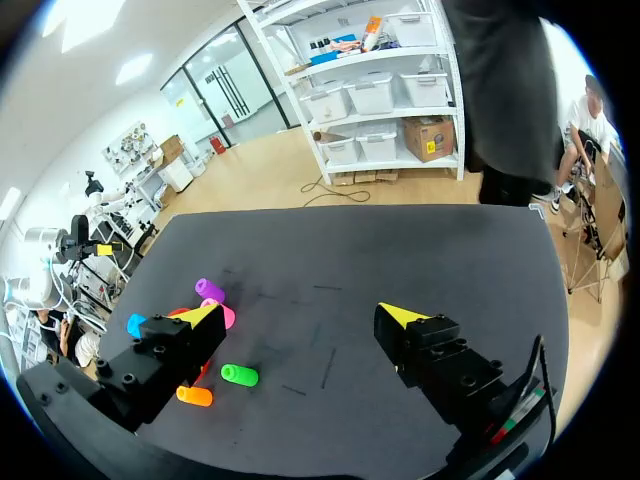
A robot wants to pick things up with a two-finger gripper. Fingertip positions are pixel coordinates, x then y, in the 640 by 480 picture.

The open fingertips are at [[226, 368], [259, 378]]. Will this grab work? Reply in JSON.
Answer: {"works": true}

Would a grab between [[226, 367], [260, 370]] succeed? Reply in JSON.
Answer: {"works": true}

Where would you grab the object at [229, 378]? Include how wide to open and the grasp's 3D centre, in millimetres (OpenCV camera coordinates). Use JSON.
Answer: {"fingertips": [[240, 391], [245, 360]], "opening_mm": 48, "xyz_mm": [-90, 197, 234]}

